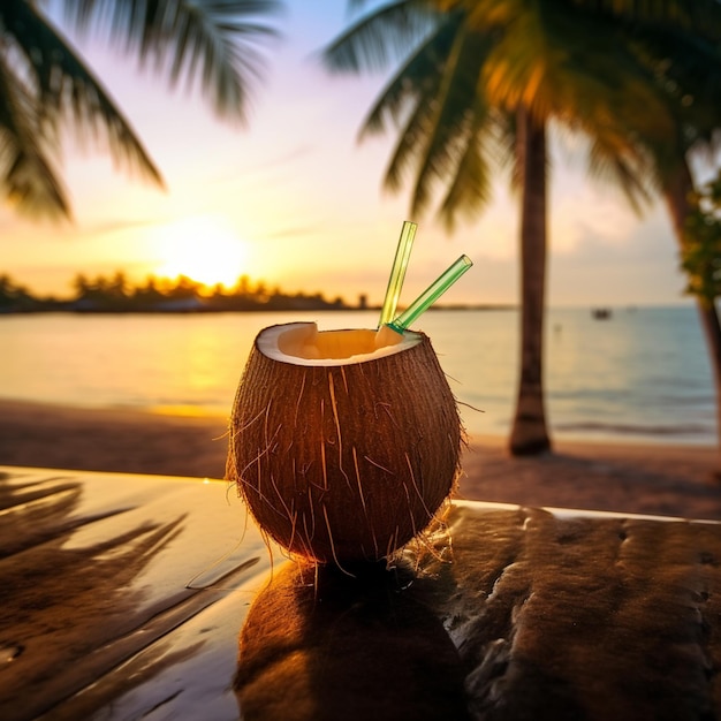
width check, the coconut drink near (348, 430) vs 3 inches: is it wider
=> Yes
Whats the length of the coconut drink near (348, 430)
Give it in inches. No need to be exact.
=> 7 inches
